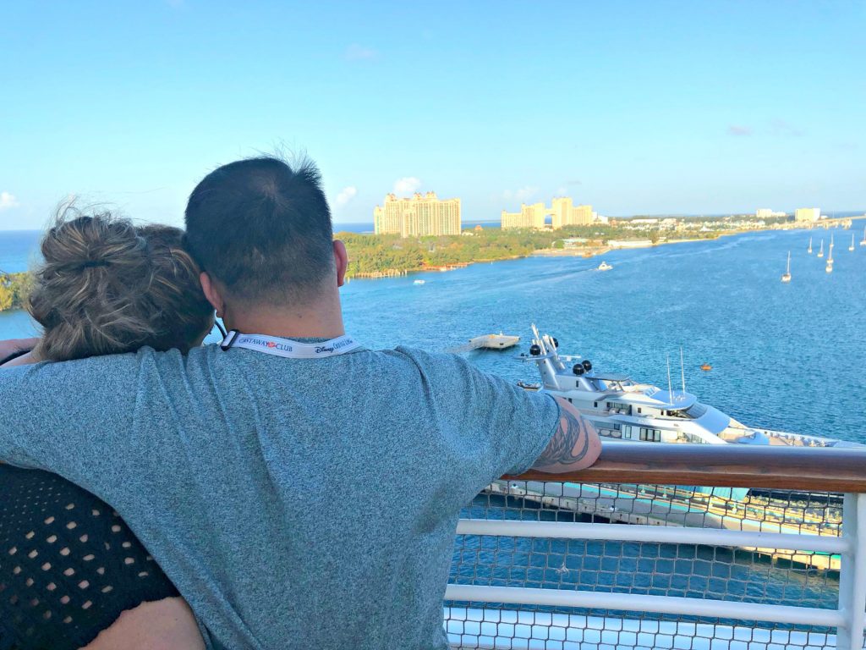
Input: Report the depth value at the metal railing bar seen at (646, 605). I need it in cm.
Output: 175 centimetres, roughly.
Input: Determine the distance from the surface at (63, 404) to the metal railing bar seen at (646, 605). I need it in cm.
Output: The distance is about 111 centimetres.
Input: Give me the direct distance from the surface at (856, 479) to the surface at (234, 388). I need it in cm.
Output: Roughly 112 centimetres.
